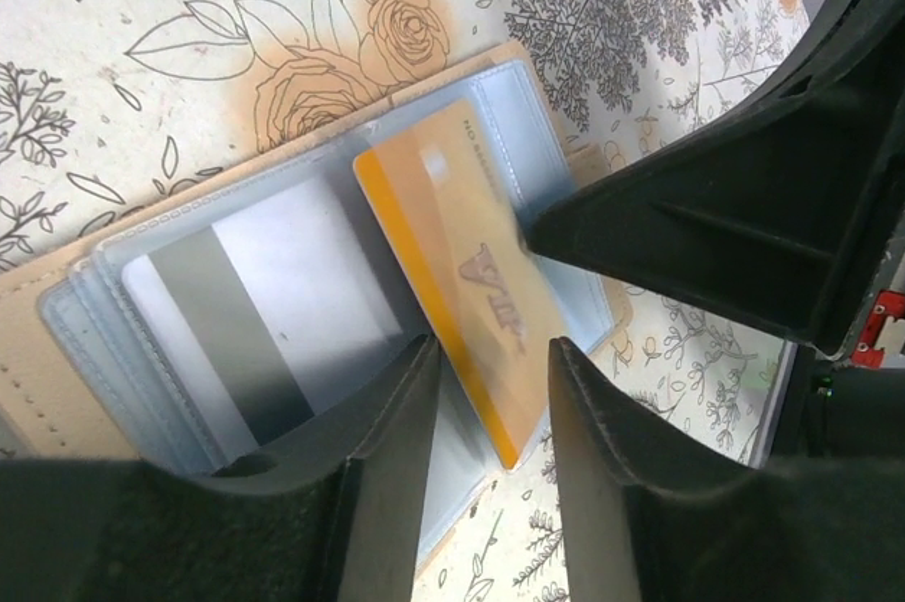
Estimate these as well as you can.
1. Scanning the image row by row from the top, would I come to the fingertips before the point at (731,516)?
Yes.
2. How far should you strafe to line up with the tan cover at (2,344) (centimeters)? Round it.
8 cm left.
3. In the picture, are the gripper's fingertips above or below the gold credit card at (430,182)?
Below.
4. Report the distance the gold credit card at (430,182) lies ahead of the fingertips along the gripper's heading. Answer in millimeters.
31 mm.
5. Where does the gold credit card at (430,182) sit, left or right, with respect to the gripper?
Left.
